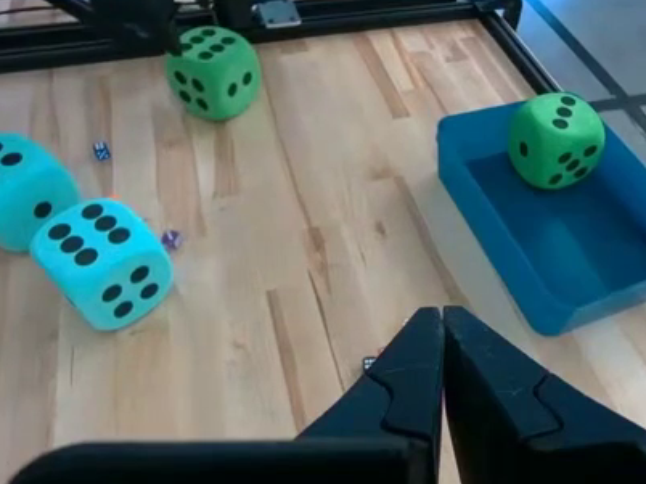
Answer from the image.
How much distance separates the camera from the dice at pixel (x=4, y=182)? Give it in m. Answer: Along the camera's viewing axis, the dice at pixel (x=4, y=182) is 0.45 metres out.
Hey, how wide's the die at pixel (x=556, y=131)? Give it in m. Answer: For the die at pixel (x=556, y=131), the width is 0.10 metres.
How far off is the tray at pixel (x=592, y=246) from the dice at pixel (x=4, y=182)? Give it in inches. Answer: From the dice at pixel (x=4, y=182) to the tray at pixel (x=592, y=246) it is 22 inches.
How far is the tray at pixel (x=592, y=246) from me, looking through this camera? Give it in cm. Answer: Measured from the camera, the tray at pixel (x=592, y=246) is 55 centimetres away.
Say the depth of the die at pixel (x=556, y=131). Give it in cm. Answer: Measured from the camera, the die at pixel (x=556, y=131) is 54 centimetres away.
